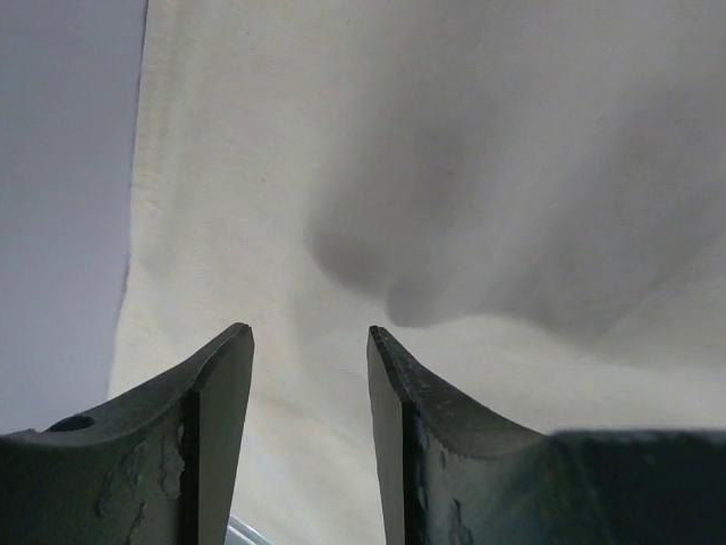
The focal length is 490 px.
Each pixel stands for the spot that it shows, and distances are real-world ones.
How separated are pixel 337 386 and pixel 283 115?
111 mm

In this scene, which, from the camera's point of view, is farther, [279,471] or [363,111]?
[279,471]

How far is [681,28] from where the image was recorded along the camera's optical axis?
4.34 inches

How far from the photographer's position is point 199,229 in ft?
0.632

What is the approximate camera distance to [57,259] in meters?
0.187

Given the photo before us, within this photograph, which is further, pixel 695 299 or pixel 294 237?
pixel 294 237

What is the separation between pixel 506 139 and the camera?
134mm

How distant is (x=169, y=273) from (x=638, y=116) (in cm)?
18.1

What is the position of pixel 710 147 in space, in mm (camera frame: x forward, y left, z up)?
(119, -80, 29)

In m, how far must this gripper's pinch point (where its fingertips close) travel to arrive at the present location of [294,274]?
0.042

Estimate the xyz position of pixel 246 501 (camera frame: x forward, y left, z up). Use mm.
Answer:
(283, 69, -135)

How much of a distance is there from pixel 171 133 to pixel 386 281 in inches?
3.74

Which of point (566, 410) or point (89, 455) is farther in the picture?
point (566, 410)

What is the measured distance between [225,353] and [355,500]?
0.162m

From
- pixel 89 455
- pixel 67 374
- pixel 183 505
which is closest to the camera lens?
pixel 89 455

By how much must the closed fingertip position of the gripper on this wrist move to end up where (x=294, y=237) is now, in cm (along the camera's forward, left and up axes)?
(2.8, 0.8, 3.1)

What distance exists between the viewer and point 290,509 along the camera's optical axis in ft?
0.876

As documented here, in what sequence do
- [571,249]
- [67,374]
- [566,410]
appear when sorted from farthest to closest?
[67,374]
[566,410]
[571,249]

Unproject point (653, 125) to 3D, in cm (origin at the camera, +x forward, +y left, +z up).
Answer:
(12.0, -6.9, 3.5)

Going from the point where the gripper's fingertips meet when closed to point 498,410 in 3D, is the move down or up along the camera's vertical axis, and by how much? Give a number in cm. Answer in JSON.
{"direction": "down", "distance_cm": 3.1}

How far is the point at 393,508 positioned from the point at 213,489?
35 mm

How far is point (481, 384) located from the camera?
176 mm

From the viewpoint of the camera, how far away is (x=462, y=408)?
0.085m

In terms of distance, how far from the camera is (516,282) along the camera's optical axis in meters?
0.153

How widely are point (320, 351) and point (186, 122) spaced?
0.332 ft

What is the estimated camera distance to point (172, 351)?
0.240 meters

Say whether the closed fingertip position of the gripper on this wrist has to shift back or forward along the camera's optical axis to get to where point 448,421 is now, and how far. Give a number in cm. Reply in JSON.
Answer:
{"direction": "back", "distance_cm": 7.1}
